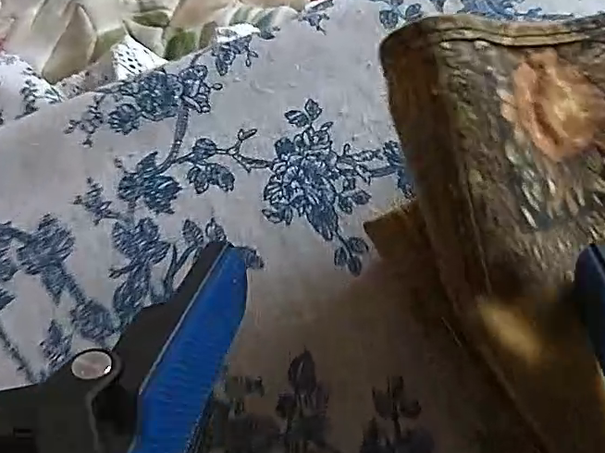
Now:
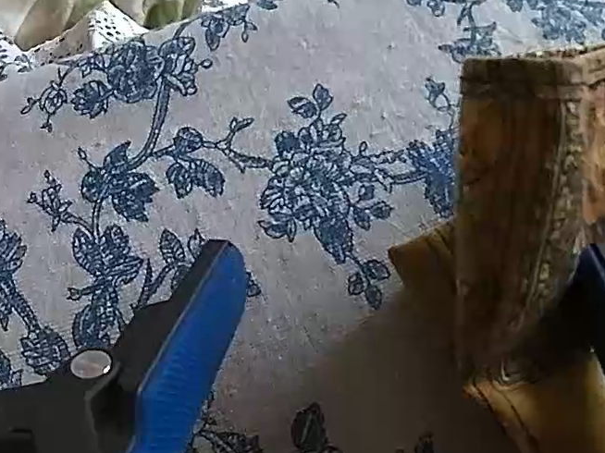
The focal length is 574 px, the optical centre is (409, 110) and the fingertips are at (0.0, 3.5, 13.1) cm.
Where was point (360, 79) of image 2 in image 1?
[343, 93]
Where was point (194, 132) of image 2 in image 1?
[209, 142]
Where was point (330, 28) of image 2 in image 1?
[319, 52]
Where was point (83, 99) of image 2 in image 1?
[117, 119]
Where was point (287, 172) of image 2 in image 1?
[284, 170]
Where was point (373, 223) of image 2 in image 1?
[354, 208]
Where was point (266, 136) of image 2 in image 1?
[268, 142]
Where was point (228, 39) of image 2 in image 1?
[235, 65]
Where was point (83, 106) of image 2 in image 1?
[117, 125]
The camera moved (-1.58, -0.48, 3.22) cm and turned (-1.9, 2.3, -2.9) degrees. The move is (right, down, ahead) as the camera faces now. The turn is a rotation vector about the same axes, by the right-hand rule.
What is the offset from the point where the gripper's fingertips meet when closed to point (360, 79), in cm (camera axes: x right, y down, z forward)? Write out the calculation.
In image 1: (343, 93)
Lens distortion: small
With the camera's turn undone = (343, 93) rotated by (1.9, -2.3, 2.9) degrees = (321, 70)
Disparity in x = 321 - 360 = -39 px
Pixels from centre = 321 - 409 = -88 px
Depth = (focal length * move right - pixels from centre * move ahead) / disparity = (574 * (-1.58) - (-88) * 3.22) / (-39) = (-906.92 - (-283.36)) / (-39) = -623.56 / (-39) = 16.0 cm
Right of the camera = (x - centre x) * depth / focal length = (360 - 409) * 16.0 / 574 = -1.4 cm
Down from the camera = (y - centre y) * depth / focal length = (79 - 110) * 16.0 / 574 = -0.9 cm
Offset = (right, down, depth) - fingertips = (-1.4, -0.9, 16.0) - (0.0, 3.5, 13.1) = (-1.4, -4.4, 2.9) cm
Between the fingers? no
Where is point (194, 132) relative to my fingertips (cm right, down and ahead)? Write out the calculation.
In image 1: (209, 142)
Lens distortion: small
With the camera's turn undone = (209, 142) rotated by (1.9, -2.3, 2.9) degrees = (182, 112)
Disparity in y = 112 - 132 = -20 px
Pixels from centre = 112 - 110 = 2 px
Depth = (focal length * move down - pixels from centre * move ahead) / disparity = (574 * (-0.48) - 2 * 3.22) / (-20) = (-275.52 - 6.44) / (-20) = -281.96 / (-20) = 14.1 cm
Right of the camera: about -5.6 cm
Down from the camera: about 0.6 cm
Offset = (right, down, depth) - fingertips = (-5.6, 0.6, 14.1) - (0.0, 3.5, 13.1) = (-5.6, -2.9, 1.0) cm
Between the fingers? no
